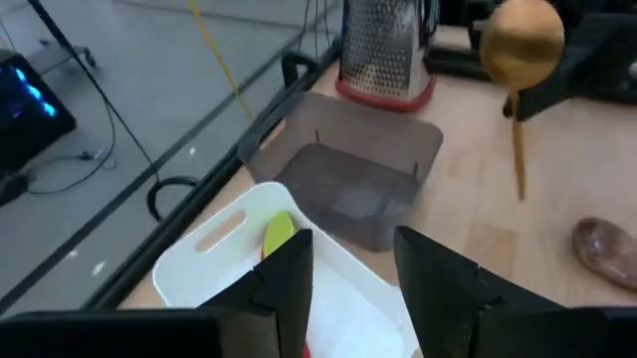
Query: Depth comparison between the spot at column 182, row 233 and the spot at column 26, row 265: which is farther?
A. the spot at column 26, row 265
B. the spot at column 182, row 233
Result: A. the spot at column 26, row 265
Query: Work out how far the spot at column 196, row 99 is from the camera's viewpoint.
A. 0.99m
B. 2.15m
C. 4.69m
Result: B. 2.15m
Query: Find the distance between the spot at column 234, row 27 and the camera.
A. 2.87m
B. 0.78m
C. 1.50m
Result: A. 2.87m
Query: Depth of the spot at column 88, row 189 from the viewer?
A. 1.70m
B. 3.64m
Result: A. 1.70m
Query: Measure the spot at column 264, row 124 to the spot at column 429, row 134, straight line.
A. 0.19m
B. 0.11m
C. 0.33m
Result: A. 0.19m
Query: is the spot at column 264, row 124 closer than 0.3m to the camera
A. No
B. Yes
Result: A. No
Query: Can you estimate how far the spot at column 88, row 189 is from the spot at column 182, row 233?
A. 1.70m
B. 5.52m
C. 3.06m
Result: A. 1.70m
Query: From this vantage point, how far off is the spot at column 429, row 134?
A. 0.68m
B. 0.35m
Result: B. 0.35m
